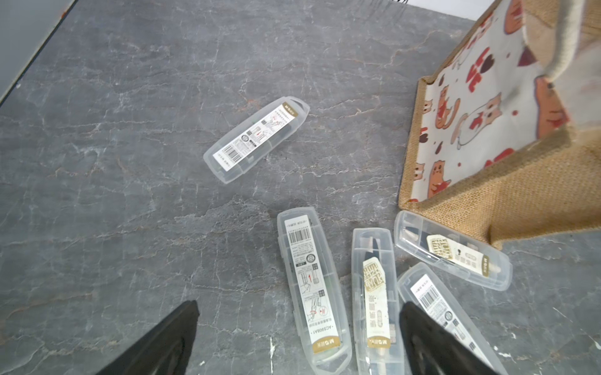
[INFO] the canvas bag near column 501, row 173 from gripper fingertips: 0.17 m
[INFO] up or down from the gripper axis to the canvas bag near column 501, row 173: up
